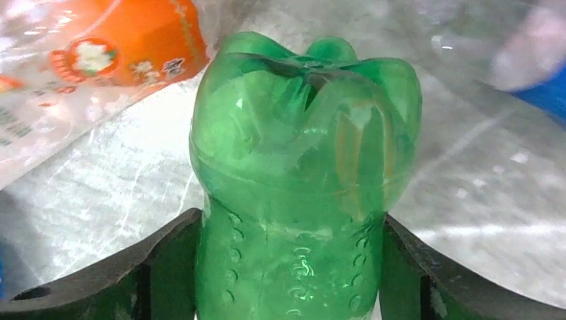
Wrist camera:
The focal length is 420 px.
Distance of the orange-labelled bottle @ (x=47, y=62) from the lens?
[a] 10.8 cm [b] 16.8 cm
a
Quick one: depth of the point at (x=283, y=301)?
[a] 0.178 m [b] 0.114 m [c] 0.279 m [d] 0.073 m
b
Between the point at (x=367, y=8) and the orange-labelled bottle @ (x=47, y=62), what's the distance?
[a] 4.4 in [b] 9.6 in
a
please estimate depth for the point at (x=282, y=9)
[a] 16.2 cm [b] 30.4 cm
a
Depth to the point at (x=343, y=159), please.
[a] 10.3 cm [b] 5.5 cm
a
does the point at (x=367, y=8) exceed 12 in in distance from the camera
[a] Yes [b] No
b
